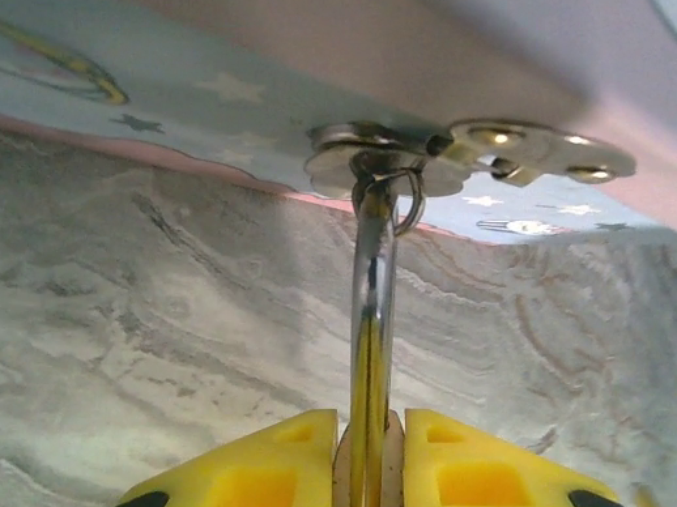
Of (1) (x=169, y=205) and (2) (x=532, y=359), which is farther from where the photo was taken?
(2) (x=532, y=359)

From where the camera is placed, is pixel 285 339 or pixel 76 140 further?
pixel 285 339

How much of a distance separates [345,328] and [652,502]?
0.194 meters

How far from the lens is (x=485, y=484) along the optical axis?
2.79 inches

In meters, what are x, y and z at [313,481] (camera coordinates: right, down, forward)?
(-0.003, 0.030, 0.067)

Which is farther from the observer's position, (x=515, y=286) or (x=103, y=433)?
(x=515, y=286)

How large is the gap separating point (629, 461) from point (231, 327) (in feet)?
0.625

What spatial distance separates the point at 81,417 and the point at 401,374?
0.244 ft

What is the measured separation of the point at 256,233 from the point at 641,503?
0.698 feet

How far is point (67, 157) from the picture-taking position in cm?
8.2

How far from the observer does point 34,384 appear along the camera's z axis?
8.0 cm

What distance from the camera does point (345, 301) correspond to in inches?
4.67

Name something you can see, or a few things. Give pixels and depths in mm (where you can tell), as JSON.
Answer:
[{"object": "pale blue tin", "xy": [194, 77]}, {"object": "brass padlock", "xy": [369, 489], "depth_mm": 66}]

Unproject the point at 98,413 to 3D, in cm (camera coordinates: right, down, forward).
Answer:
(-4.0, 2.7, 8.6)

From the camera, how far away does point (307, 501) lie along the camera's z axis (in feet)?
0.204

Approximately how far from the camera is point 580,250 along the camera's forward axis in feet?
0.608

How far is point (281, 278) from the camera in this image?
10.8 cm

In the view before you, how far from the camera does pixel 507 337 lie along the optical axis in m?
0.159
